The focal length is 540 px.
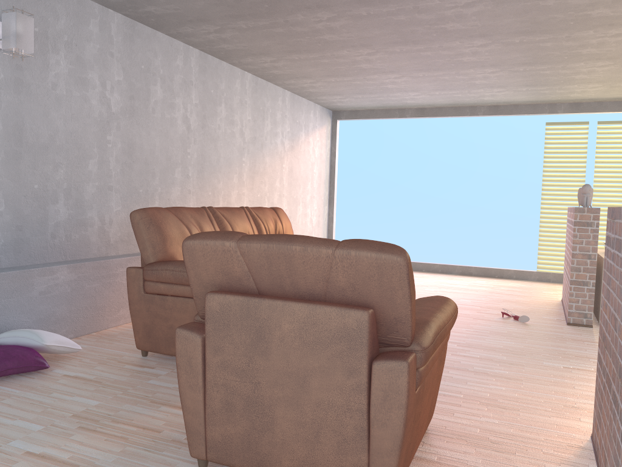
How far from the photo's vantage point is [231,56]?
551 centimetres

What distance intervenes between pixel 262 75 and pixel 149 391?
440 centimetres

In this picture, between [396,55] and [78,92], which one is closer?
[78,92]

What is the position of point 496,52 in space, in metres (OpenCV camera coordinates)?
(1.73, -1.69, 5.03)

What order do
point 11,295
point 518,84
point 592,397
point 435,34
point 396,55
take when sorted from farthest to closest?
point 518,84 → point 396,55 → point 435,34 → point 11,295 → point 592,397

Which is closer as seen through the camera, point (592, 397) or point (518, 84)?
point (592, 397)

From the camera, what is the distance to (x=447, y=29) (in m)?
4.42

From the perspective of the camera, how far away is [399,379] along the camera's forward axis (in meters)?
1.68

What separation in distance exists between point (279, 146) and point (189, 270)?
5.18 meters

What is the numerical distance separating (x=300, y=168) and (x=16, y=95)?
452 cm

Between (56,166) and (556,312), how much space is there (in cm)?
472

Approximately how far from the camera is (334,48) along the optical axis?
5.08m

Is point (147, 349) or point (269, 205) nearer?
point (147, 349)

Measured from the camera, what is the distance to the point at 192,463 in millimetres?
2110

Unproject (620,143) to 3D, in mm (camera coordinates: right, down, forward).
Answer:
(4098, -1194, 7132)

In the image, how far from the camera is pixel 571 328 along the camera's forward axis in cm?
472

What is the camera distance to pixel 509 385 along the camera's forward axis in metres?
3.16

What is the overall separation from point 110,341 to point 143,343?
1.72ft

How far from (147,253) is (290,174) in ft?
13.7

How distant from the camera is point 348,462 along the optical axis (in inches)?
70.3

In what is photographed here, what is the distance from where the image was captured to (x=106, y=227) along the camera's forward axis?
430cm

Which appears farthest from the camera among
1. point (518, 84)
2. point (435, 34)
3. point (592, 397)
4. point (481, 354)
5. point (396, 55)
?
point (518, 84)

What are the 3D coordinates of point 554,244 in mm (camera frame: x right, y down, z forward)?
(3395, 148, 7518)
